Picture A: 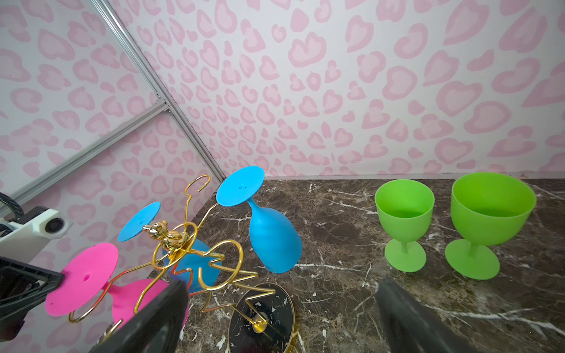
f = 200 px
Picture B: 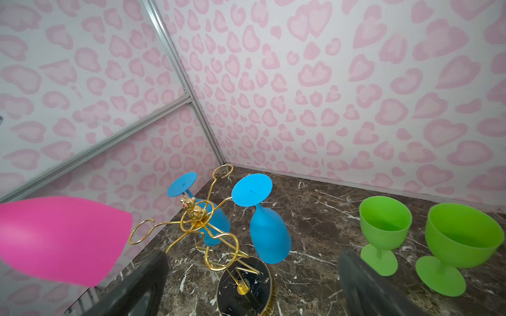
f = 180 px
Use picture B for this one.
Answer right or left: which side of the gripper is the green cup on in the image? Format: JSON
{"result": "right"}
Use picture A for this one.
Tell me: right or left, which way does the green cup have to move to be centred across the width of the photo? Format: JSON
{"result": "left"}
